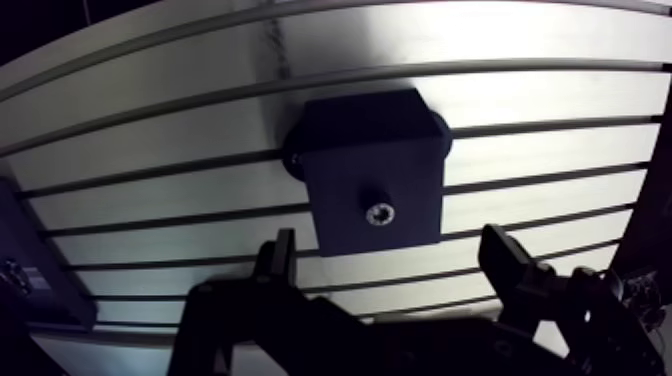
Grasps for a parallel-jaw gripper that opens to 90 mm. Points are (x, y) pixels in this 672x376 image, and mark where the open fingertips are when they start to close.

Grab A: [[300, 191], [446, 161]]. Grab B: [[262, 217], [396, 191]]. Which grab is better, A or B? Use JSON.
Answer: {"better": "A", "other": "finger_hits_object"}

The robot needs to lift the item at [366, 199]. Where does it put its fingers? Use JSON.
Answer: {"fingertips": [[298, 188], [446, 171]]}

